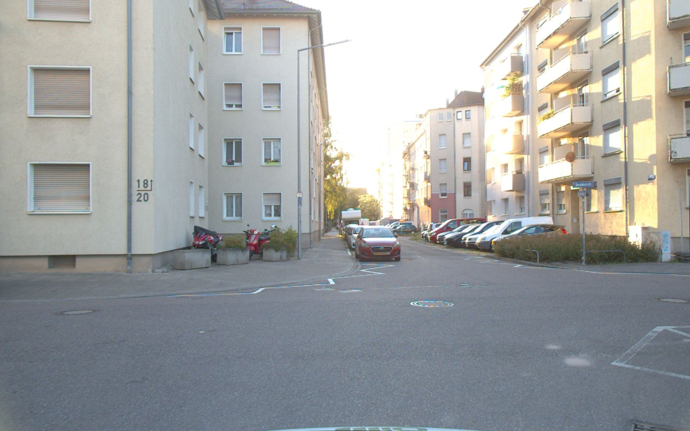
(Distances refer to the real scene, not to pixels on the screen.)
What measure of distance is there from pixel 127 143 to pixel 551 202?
2927cm

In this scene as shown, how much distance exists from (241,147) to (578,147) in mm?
19992

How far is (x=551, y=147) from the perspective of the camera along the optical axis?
38.6 meters

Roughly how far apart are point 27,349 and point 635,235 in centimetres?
2663

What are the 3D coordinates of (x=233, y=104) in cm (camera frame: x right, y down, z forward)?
(-700, -611, 3466)

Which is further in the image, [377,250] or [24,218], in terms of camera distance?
[377,250]

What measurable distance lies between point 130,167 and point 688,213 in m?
22.6

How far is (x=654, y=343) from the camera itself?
7.44 m

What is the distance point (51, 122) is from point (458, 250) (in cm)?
2642

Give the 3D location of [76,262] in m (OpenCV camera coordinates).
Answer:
(-8.27, 1.46, 17.50)

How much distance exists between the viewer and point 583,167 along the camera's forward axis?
32.3m

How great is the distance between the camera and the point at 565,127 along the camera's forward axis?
3336 centimetres

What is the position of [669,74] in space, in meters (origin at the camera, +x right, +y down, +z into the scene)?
(13.53, -5.56, 24.63)

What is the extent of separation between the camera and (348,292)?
46.4ft

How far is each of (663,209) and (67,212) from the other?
23.9 meters

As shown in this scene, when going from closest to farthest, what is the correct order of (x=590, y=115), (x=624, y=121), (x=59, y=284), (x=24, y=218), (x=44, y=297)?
(x=44, y=297), (x=59, y=284), (x=24, y=218), (x=624, y=121), (x=590, y=115)

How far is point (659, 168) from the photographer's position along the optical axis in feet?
84.8

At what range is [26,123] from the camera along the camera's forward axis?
678 inches

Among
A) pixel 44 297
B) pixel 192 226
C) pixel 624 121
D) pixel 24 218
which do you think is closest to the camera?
pixel 44 297

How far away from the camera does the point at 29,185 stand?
56.3ft

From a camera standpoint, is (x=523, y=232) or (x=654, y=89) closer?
(x=654, y=89)

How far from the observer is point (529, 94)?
4235cm

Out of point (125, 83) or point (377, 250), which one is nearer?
point (125, 83)
